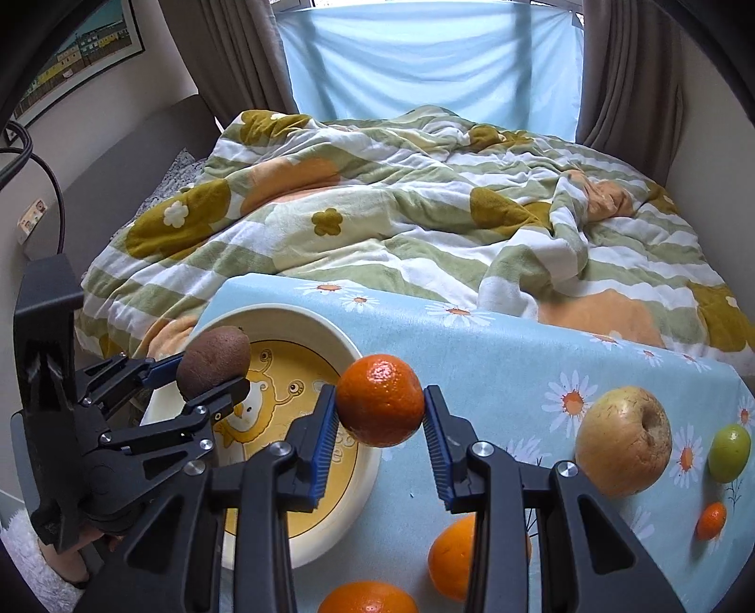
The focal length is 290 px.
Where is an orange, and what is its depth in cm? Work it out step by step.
Pixel: (378, 392)
Endpoints: (337, 408), (422, 393)
Apparent size = √((422 − 337)² + (408 − 393)²) = 86 px
Physical size ≈ 3.3 cm
Depth = focal length × physical size / apparent size = 290 × 3.3 / 86 = 11.1 cm
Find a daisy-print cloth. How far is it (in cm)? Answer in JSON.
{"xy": [525, 382], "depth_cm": 19.2}
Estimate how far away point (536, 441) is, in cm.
16.7
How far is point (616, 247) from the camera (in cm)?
48.9
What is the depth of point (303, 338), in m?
0.220
